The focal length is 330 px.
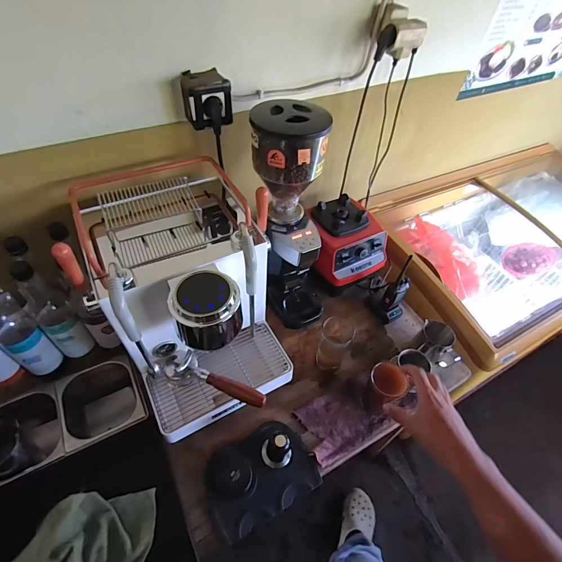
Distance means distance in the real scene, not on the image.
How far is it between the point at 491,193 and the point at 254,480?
1331 mm

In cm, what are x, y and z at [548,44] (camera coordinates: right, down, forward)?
(80.6, -71.4, 100.8)

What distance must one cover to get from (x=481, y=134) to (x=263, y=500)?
1505 millimetres

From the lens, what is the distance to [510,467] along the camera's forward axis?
140.5 centimetres

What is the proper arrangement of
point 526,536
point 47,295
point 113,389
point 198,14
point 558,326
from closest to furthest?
point 526,536
point 198,14
point 47,295
point 113,389
point 558,326

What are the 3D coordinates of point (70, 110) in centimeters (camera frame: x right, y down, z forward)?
(-35.0, -28.3, 55.5)

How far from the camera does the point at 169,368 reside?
0.677 meters

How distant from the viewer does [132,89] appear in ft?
1.891

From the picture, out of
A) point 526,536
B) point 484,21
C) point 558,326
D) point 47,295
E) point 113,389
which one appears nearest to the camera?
point 526,536

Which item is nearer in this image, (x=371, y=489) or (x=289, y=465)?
(x=289, y=465)

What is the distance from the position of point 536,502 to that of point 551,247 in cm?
101.3

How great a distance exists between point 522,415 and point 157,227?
66.67 inches

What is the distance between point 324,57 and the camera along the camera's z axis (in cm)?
70.1

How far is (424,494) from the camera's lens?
1.281m

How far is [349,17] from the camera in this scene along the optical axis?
2.183 feet

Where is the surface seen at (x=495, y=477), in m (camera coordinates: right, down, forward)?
(0.271, 0.248, 0.421)

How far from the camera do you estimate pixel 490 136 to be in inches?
54.35

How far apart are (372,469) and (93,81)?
1476mm

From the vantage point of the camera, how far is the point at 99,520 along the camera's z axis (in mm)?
562

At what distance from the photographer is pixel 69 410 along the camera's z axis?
2.310 ft

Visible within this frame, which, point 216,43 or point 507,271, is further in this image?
point 507,271

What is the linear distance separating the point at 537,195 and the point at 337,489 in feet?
4.663
